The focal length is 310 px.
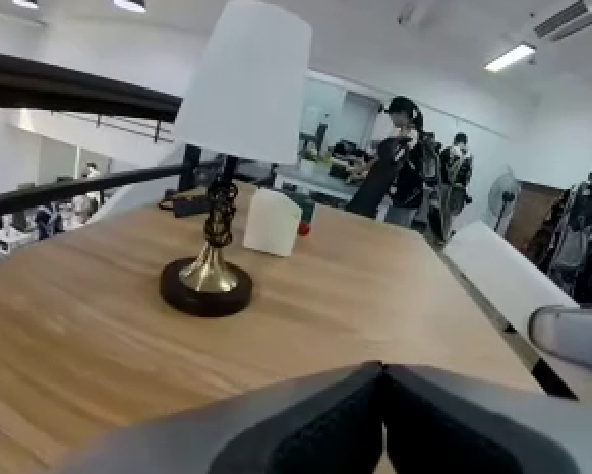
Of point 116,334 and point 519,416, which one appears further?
point 116,334

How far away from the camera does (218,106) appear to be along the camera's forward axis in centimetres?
32.1

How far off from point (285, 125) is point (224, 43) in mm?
115

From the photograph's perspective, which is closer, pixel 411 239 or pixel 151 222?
pixel 151 222

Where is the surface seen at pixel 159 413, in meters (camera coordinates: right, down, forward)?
(-0.124, 0.153, 0.252)

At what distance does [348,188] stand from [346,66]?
11.878ft

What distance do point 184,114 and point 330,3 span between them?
547.5cm

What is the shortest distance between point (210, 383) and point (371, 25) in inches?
219.25

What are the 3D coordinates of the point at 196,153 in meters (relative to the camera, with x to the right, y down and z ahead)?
(-0.376, -0.302, 1.129)

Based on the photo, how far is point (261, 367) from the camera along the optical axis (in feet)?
1.101

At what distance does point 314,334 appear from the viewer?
0.411 metres

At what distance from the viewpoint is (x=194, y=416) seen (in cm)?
8.0

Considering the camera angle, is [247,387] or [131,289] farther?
[131,289]

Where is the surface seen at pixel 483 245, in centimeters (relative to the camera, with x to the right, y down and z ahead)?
(12.6, 0.7, 18.3)

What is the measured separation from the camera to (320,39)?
4529mm

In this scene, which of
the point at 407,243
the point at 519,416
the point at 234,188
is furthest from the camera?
the point at 407,243

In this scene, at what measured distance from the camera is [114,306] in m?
0.370

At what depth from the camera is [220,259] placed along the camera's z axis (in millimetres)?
438

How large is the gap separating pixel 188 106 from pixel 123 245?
0.302 meters

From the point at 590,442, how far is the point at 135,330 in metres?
0.393

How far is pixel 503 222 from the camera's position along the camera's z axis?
4.269 m

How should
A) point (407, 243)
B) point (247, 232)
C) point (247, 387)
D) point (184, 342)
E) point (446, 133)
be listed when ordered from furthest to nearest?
point (446, 133)
point (407, 243)
point (247, 232)
point (184, 342)
point (247, 387)

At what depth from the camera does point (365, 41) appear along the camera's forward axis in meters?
4.419
